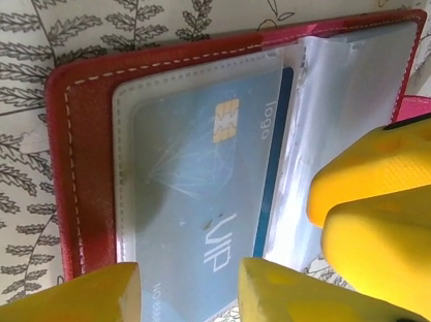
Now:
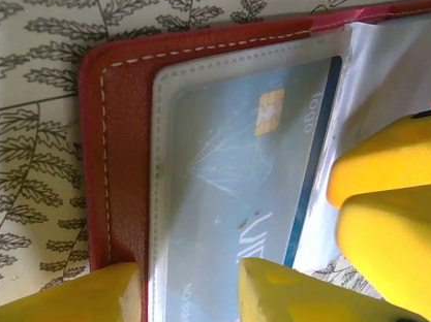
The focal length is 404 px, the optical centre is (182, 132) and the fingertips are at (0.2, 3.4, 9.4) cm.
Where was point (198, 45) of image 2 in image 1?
[155, 62]
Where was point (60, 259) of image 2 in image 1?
[20, 263]
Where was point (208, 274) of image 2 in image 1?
[176, 274]
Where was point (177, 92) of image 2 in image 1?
[135, 105]
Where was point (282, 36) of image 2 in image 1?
[234, 51]
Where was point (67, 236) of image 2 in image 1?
[27, 241]
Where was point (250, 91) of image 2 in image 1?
[206, 102]
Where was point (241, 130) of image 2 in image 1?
[199, 138]
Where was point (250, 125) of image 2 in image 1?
[208, 133]
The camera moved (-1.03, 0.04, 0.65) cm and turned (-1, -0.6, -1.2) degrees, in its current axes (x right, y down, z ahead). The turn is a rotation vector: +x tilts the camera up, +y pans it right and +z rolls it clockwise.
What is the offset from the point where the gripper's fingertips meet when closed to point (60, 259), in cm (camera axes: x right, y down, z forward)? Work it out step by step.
Same point in image 1: (20, 263)
Lens distortion: small
Corrected for the turn = (20, 263) rotated by (1, 0.6, 1.2) degrees = (23, 251)
Shift in x = 23 − 60 = -37 px
Pixels from centre = 23 − 182 = -159 px
Depth = (focal length × move right − pixels from centre × move ahead) ÷ shift = (404 × (-1.03) − (-159) × 0.65) ÷ (-37) = (-416.12 − (-103.35)) ÷ (-37) = -312.77 ÷ (-37) = 8.5 cm
Right of the camera = (x − centre x) × depth ÷ focal length = (60 − 182) × 8.5 ÷ 404 = -2.6 cm
Down from the camera = (y − centre y) × depth ÷ focal length = (259 − 132) × 8.5 ÷ 404 = 2.7 cm
Offset = (right, down, depth) − fingertips = (-2.6, 2.7, 8.5) − (0.2, 3.4, 9.4) = (-2.8, -0.7, -0.9) cm
Between the fingers? maybe
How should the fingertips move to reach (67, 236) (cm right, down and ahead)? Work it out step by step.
Same point in image 1: (27, 241)
Lens distortion: small
Corrected for the turn = (27, 241) rotated by (1, 0.6, 1.2) degrees = (30, 230)
Shift in x = 30 − 67 = -37 px
Pixels from centre = 30 − 182 = -152 px
Depth = (focal length × move right − pixels from centre × move ahead) ÷ shift = (404 × (-1.03) − (-152) × 0.65) ÷ (-37) = (-416.12 − (-98.8)) ÷ (-37) = -317.32 ÷ (-37) = 8.6 cm
Right of the camera = (x − centre x) × depth ÷ focal length = (67 − 182) × 8.6 ÷ 404 = -2.4 cm
Down from the camera = (y − centre y) × depth ÷ focal length = (236 − 132) × 8.6 ÷ 404 = 2.2 cm
Offset = (right, down, depth) − fingertips = (-2.4, 2.2, 8.6) − (0.2, 3.4, 9.4) = (-2.6, -1.2, -0.8) cm
Between the fingers? maybe
